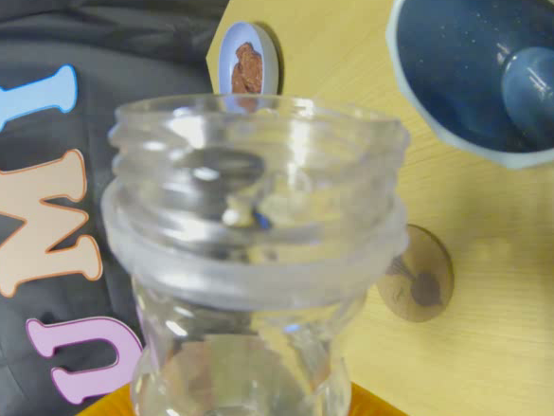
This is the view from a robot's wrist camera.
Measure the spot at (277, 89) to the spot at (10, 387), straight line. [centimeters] 106.2
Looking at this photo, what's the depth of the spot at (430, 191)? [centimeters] 21.1
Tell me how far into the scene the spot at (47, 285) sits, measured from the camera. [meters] 0.583
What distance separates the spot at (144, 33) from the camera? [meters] 0.701
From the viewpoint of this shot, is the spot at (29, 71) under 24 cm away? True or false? false
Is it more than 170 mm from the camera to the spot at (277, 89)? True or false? true
